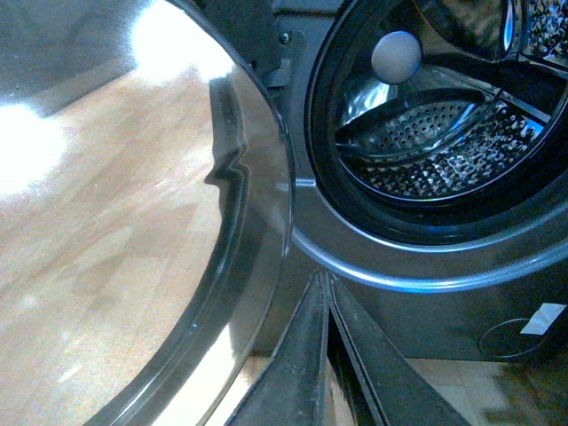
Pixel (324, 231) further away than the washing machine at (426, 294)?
no
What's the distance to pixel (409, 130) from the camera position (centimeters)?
About 83.0 cm.
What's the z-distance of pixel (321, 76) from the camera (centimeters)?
About 37.9 cm from the camera.
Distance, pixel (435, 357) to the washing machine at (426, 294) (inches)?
They're about 6.5 in apart.
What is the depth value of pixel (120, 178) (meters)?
Around 0.193 m.
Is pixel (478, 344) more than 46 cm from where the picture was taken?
yes
